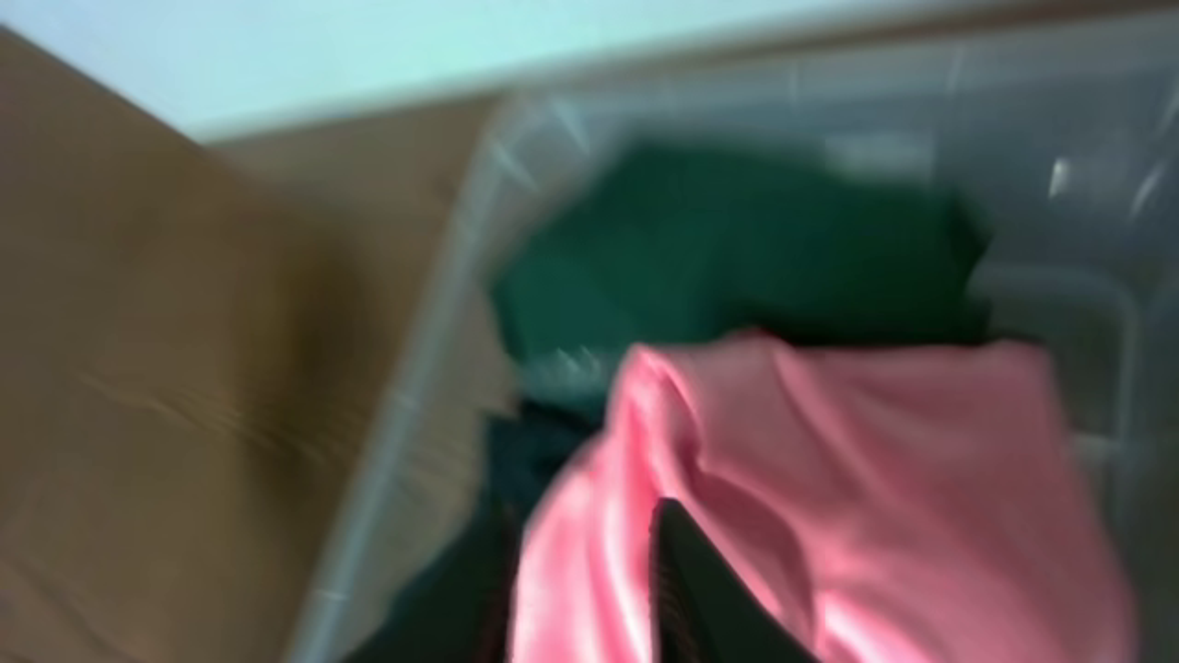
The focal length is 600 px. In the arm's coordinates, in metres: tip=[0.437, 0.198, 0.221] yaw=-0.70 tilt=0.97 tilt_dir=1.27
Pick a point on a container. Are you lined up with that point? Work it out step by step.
Container: at (1021, 116)
Spot straight below the gripper: (829, 588)
Offset right in the image ≈ 0.100 m
Offset up in the image ≈ 0.136 m
Image right, in the arm's axes = (cos(yaw), sin(yaw)) = (cos(-0.70), sin(-0.70)) = (0.765, -0.644)
Image up, in the arm's axes = (-sin(yaw), cos(yaw)) = (0.644, 0.765)
Move = offset right × image right + offset up × image up = 0.100 × (0.765, -0.644) + 0.136 × (0.644, 0.765) = (0.164, 0.040) m
Target = tip + move = (0.437, 0.198) + (0.164, 0.040) = (0.601, 0.238) m
Distance to move = √(0.164² + 0.040²) = 0.169 m
Lined up (within 0.02 m)? 0.169 ≥ 0.02, so no
